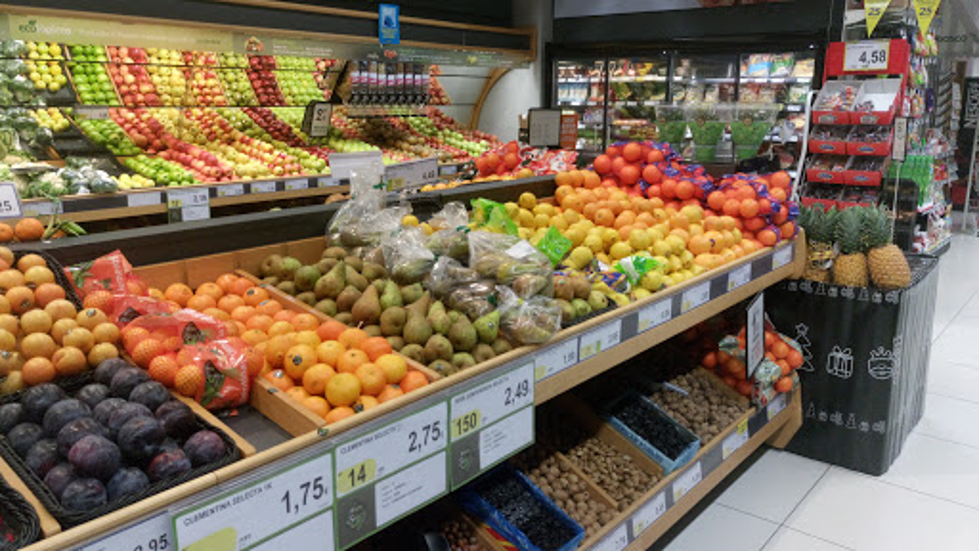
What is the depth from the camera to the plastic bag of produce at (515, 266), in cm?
211.2
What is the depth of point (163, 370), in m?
1.46
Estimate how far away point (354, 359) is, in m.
1.65
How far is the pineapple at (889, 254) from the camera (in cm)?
325.2
